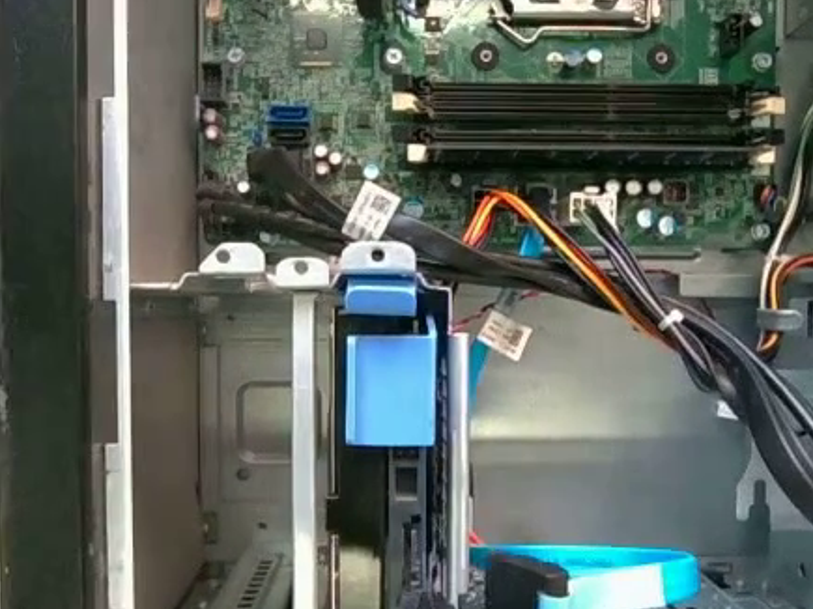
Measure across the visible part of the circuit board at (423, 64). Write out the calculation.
Real span ≈ 23.9 cm
Endpoints: (202, 64), (772, 64)
Span in pixels = 772 − 202 = 570 px
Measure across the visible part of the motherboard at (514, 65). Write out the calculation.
Real span ≈ 24.1 cm
Endpoints: (200, 65), (774, 65)
Span in pixels = 774 − 200 = 574 px
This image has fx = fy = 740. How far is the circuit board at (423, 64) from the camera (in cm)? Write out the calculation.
Depth = focal length × real span ÷ span in pixels = 740 × 23.9 ÷ 570 = 31.0 cm
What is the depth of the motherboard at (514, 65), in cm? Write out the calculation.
Depth = focal length × real span ÷ span in pixels = 740 × 24.1 ÷ 574 = 31.1 cm
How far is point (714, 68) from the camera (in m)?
0.313
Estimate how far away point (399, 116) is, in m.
0.308
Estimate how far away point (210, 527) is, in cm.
32.4
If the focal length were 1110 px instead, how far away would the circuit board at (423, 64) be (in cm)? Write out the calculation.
Depth = focal length × real span ÷ span in pixels = 1110 × 23.9 ÷ 570 = 46.5 cm
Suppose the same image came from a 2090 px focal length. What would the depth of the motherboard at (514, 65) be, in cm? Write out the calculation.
Depth = focal length × real span ÷ span in pixels = 2090 × 24.1 ÷ 574 = 87.8 cm
